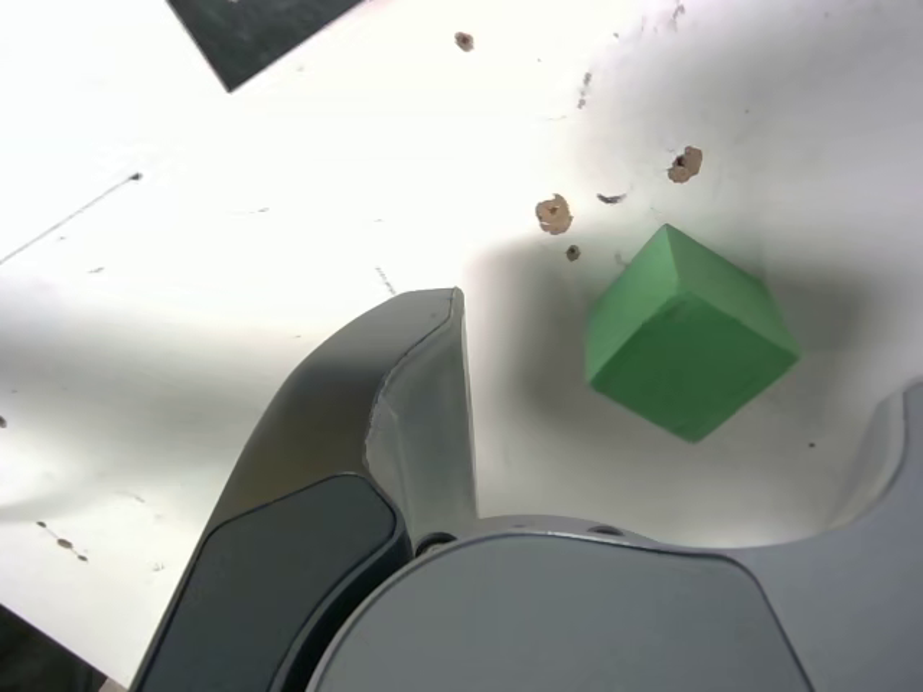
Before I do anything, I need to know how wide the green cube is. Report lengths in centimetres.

5.3 centimetres

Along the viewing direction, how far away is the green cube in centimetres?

14.4 centimetres

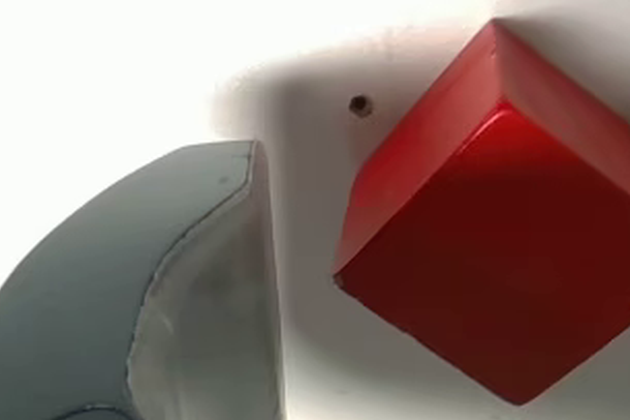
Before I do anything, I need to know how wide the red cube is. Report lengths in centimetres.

5.2 centimetres

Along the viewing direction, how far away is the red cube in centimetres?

11.7 centimetres

